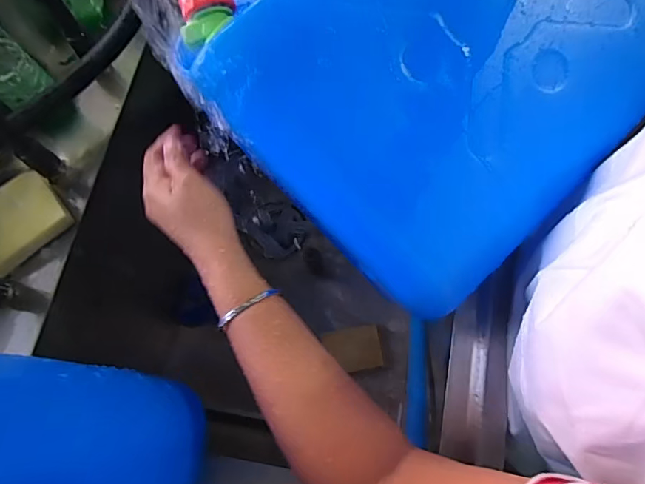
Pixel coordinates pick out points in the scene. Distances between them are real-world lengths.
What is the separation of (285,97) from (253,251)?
57.5 centimetres

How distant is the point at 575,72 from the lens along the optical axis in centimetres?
34.0

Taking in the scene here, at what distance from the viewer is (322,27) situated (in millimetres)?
323

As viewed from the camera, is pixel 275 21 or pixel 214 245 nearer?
pixel 275 21

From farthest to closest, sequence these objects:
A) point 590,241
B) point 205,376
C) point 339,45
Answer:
point 205,376 > point 339,45 > point 590,241

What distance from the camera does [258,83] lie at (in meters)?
0.32

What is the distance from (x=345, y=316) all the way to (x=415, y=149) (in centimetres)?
53.8

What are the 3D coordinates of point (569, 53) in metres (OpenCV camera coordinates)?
(0.188, -0.143, 0.338)

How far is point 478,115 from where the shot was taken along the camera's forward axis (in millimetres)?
335

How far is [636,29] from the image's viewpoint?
0.34 m

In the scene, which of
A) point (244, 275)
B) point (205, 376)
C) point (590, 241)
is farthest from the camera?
point (205, 376)

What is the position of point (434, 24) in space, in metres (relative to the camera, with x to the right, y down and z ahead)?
(0.082, -0.159, 0.330)

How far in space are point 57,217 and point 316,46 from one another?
13.83 inches

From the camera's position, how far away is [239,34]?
12.60 inches

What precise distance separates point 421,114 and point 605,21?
0.541 ft

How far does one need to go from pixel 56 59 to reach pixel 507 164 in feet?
1.90

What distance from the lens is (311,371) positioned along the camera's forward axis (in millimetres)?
330

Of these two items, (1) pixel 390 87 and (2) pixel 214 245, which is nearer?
(1) pixel 390 87

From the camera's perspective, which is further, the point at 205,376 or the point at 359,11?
the point at 205,376

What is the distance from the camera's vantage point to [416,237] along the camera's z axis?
0.34m

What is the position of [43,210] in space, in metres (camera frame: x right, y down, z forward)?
(-0.302, -0.034, 0.505)

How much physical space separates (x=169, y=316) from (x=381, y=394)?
0.42 metres

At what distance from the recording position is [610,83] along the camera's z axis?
347 millimetres
